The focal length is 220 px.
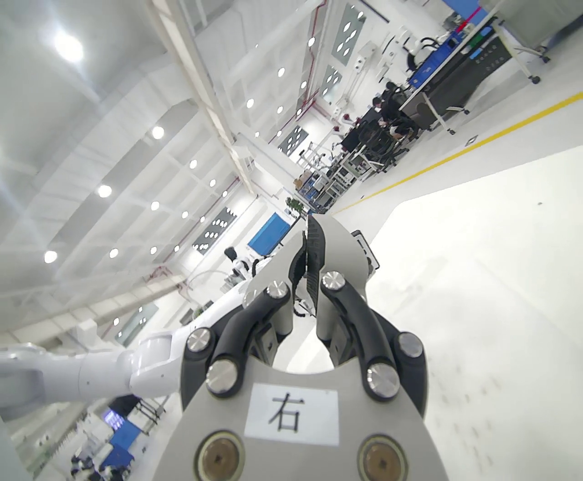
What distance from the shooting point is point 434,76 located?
8.128 ft

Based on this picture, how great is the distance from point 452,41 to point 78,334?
22.874 ft

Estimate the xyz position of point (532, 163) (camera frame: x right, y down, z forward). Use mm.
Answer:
(350, -97, 300)

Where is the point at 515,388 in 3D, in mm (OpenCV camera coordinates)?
(180, 131, 160)

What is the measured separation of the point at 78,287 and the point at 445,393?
19.027 feet

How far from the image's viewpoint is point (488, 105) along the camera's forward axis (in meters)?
2.282

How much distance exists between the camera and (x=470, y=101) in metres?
2.858

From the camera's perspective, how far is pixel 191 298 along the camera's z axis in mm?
5846

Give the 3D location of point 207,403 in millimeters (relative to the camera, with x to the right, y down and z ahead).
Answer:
(-22, 43, 51)

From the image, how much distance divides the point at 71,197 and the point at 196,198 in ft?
10.124

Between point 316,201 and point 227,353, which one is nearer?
point 227,353

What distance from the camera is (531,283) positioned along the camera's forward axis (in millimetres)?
204

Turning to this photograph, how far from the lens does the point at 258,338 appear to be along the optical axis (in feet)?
0.245

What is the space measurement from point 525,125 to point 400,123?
2.908 m

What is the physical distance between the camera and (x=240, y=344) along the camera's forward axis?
2.64 inches

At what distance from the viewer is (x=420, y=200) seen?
0.547m

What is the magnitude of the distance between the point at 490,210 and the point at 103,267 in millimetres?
5936

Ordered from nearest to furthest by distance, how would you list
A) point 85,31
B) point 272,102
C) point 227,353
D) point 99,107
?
1. point 227,353
2. point 85,31
3. point 99,107
4. point 272,102

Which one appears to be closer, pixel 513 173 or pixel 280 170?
pixel 513 173

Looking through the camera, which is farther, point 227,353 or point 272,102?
point 272,102

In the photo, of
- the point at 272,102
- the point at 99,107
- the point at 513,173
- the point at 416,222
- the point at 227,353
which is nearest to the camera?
the point at 227,353

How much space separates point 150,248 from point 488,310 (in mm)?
6478

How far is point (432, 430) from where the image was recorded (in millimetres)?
193
